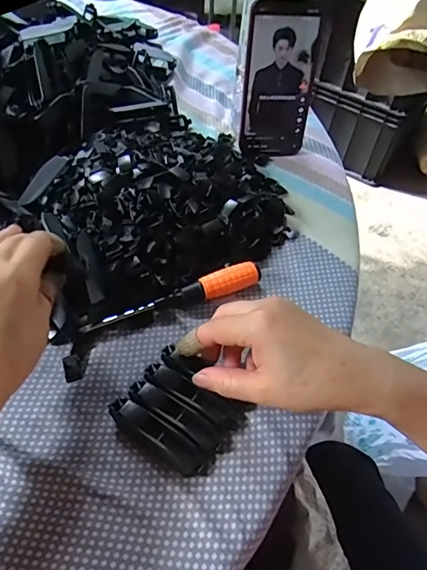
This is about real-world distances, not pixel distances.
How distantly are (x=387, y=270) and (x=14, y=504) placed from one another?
1494mm

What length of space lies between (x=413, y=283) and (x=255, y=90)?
4.064 ft

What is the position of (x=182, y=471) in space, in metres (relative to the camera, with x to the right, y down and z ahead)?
(-0.020, 0.123, 0.298)

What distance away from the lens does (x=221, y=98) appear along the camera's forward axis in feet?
2.080

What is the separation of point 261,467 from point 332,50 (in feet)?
5.733

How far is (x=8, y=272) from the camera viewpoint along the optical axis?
0.884 ft

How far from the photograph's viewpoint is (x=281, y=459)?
0.309m

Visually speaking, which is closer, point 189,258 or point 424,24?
point 189,258

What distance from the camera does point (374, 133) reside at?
5.956 ft

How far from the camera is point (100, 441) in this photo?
310 millimetres

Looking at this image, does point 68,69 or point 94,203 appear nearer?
point 94,203

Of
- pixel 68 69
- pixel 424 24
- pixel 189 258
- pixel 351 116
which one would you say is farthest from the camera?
pixel 351 116

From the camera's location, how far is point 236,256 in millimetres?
412

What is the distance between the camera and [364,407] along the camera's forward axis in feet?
0.895

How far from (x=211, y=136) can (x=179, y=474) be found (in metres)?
0.397

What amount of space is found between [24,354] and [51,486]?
8.7 centimetres

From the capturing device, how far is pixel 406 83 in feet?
4.928

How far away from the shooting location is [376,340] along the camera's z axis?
1.389 metres

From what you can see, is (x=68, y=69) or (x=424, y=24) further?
(x=424, y=24)

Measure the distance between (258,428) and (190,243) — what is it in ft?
0.555

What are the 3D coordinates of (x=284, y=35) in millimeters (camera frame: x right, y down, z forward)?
(74, -258, 466)

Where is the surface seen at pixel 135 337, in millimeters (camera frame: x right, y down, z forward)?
(-63, 42, 364)

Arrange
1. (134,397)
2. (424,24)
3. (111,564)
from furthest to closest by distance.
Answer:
(424,24) → (134,397) → (111,564)
